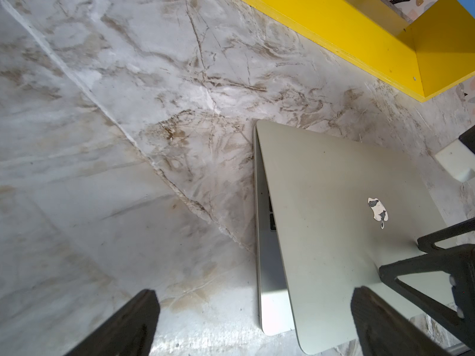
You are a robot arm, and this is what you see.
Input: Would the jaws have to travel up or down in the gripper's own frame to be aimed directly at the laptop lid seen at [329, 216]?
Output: down
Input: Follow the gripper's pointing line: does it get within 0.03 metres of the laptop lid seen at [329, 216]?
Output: no
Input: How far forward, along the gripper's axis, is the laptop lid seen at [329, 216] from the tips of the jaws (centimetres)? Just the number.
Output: 10.8
